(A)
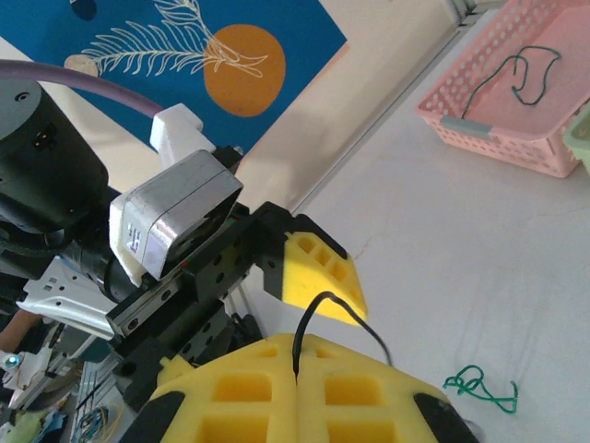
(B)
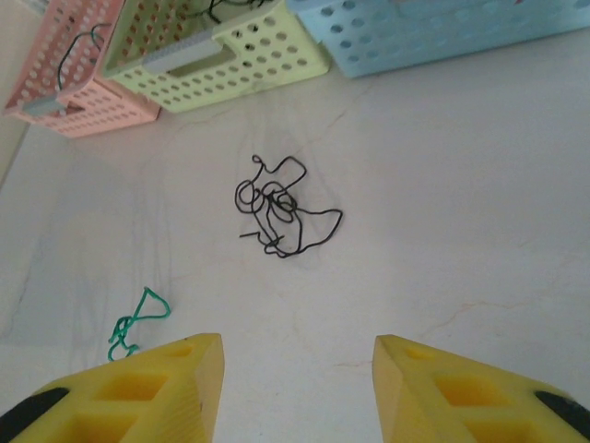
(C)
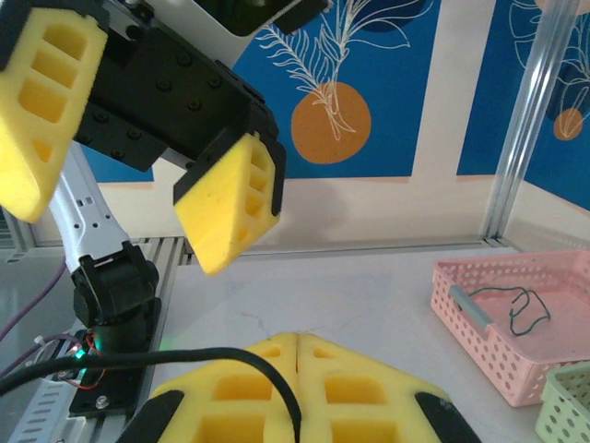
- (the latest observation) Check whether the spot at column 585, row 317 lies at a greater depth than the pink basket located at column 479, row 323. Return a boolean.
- true
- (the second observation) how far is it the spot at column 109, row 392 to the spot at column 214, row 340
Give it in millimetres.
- 25 mm
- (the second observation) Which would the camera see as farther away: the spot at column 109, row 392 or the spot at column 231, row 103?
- the spot at column 231, row 103
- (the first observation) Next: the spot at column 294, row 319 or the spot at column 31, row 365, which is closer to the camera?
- the spot at column 294, row 319
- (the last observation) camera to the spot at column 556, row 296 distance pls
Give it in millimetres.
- 615 mm
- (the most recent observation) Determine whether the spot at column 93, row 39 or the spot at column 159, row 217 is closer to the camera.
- the spot at column 93, row 39
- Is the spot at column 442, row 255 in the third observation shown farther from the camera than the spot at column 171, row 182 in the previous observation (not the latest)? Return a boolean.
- true
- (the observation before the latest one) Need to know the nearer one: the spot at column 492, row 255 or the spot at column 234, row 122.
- the spot at column 492, row 255
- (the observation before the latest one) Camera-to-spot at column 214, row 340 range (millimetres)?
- 86 mm
